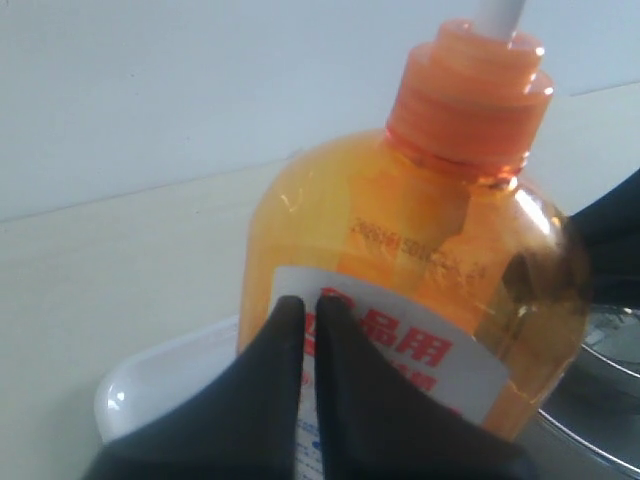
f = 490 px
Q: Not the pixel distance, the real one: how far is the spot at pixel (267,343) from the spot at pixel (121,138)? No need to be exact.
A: ~355 millimeters
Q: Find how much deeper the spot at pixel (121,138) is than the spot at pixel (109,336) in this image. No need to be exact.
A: ~66 millimeters
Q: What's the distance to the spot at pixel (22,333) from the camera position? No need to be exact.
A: ~327 millimeters
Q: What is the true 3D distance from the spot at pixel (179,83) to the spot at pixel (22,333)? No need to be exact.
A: ~215 millimeters
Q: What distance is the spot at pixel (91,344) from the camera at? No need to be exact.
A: ~327 millimeters
